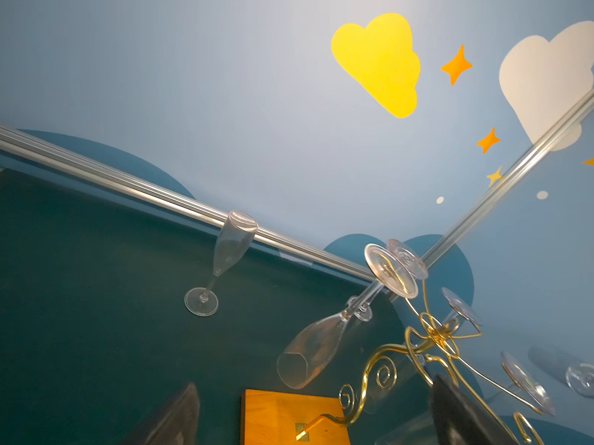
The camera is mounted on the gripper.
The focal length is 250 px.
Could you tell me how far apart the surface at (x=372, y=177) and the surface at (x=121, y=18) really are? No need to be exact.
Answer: They're about 58 cm apart.
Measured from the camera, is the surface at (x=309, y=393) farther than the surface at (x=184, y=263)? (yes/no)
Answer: no
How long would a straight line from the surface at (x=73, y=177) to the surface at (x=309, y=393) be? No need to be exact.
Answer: They're about 64 cm apart.
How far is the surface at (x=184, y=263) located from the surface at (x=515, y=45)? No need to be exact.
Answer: My estimate is 88 cm.
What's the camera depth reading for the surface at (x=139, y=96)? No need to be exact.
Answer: About 51 cm from the camera.
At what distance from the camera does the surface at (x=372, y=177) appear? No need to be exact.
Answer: Around 70 cm.
